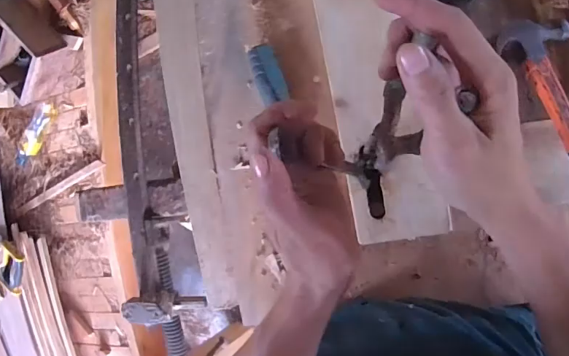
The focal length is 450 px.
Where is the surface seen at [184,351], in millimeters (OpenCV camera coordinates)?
(-160, 266, 648)

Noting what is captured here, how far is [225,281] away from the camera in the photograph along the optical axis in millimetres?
572

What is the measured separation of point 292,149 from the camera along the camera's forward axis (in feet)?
0.952

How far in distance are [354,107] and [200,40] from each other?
25.8 centimetres

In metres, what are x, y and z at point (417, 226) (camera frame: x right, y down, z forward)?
(0.123, 0.044, 0.402)

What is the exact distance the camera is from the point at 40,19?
0.964 m

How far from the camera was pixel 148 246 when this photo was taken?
23.24 inches

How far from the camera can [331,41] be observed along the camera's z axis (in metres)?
0.414

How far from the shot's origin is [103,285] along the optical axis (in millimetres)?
1029

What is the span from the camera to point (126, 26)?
581 mm

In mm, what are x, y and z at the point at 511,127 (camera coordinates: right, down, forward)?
(119, -29, 216)

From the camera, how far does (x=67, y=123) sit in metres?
1.029

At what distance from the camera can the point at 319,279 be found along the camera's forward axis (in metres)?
0.285
